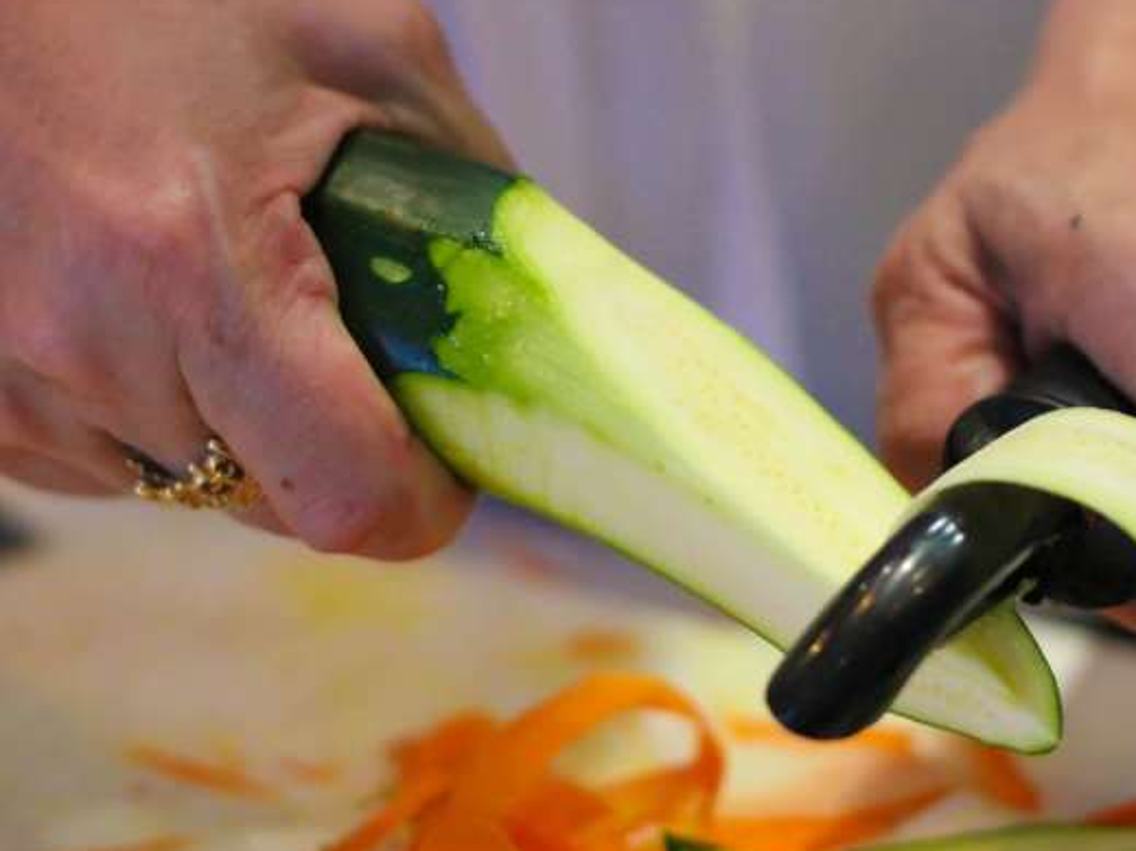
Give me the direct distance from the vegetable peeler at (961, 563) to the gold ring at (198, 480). ~16.2 cm.
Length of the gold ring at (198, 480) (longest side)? ~2.4 cm.
